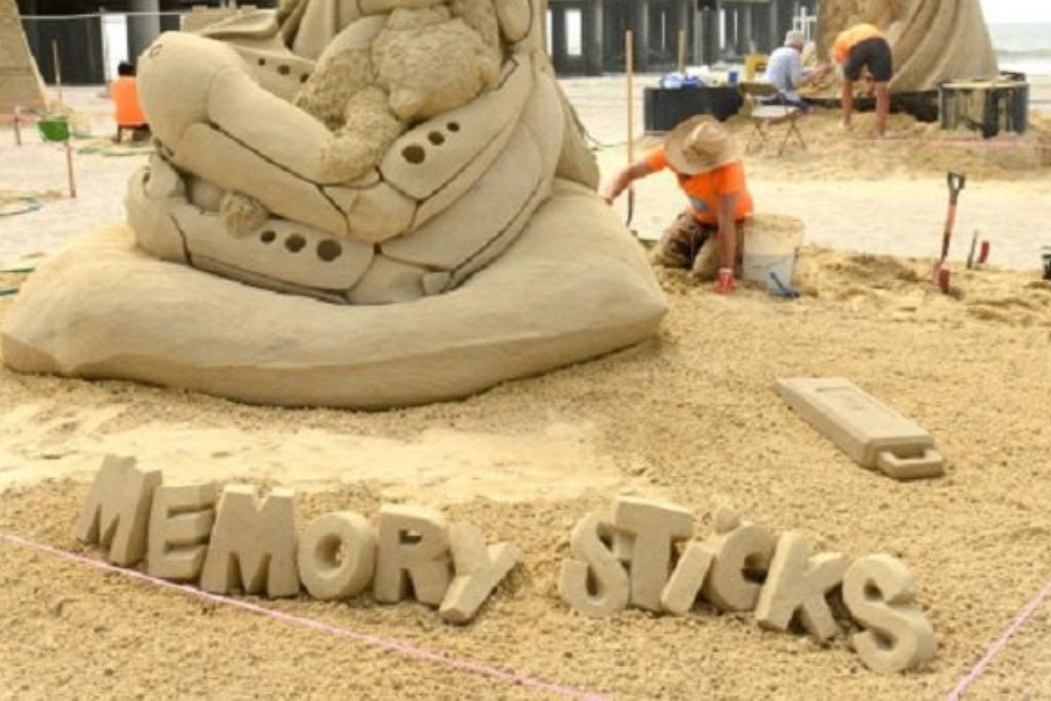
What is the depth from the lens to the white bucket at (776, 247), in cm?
596.5
